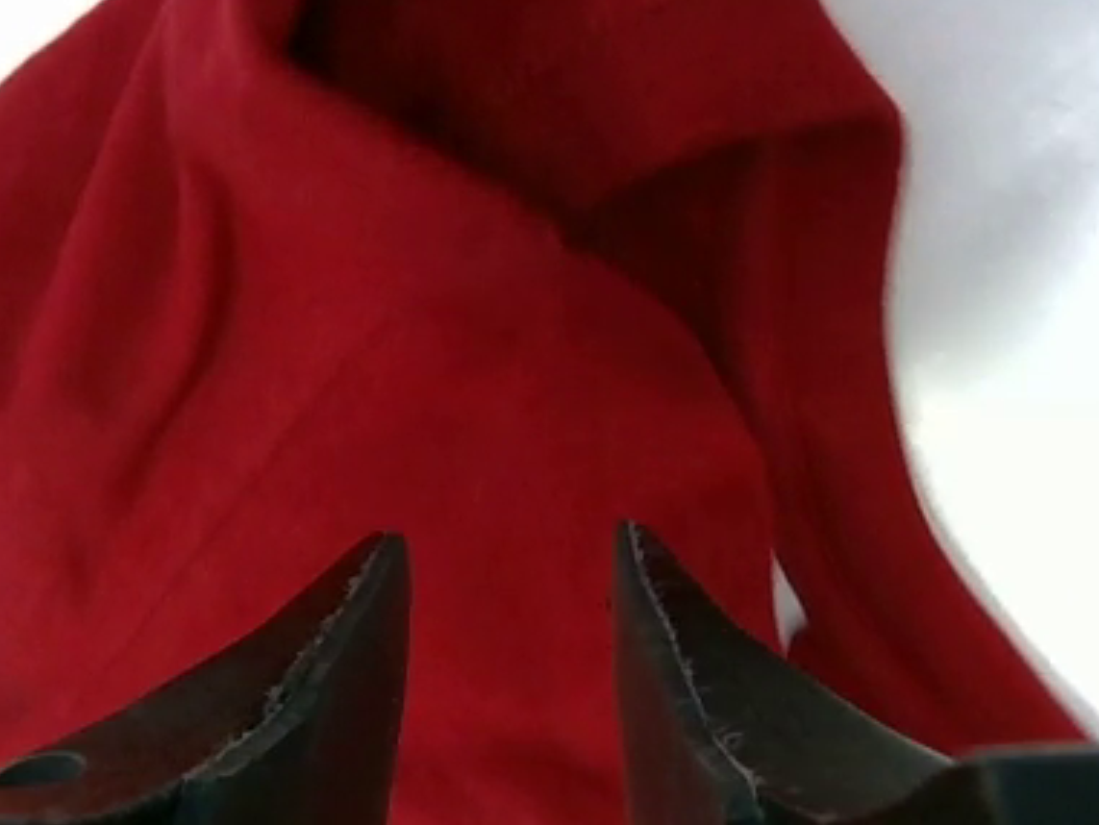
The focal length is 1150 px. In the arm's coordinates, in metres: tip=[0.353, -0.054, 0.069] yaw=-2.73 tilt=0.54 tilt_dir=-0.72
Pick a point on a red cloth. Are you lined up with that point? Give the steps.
Red cloth: at (448, 209)
Going straight down, the gripper lands at: (575, 435)
Gap right in the picture ≈ -0.017 m
Gap up in the picture ≈ 0.038 m
Picture right, in the arm's axes = (cos(yaw), sin(yaw)) = (cos(-2.73), sin(-2.73)) = (-0.916, -0.400)
Picture up, in the arm's axes = (-sin(yaw), cos(yaw)) = (0.400, -0.916)
Move = gap right · picture right + gap up · picture up = -0.017 · (-0.916, -0.400) + 0.038 · (0.400, -0.916) = (0.031, -0.028) m
Target = tip + move = (0.353, -0.054) + (0.031, -0.028) = (0.384, -0.082) m
Length of the move = √(0.031² + (-0.028)²) = 0.042 m
Lined up (within 0.02 m)? 0.042 ≥ 0.02, so no
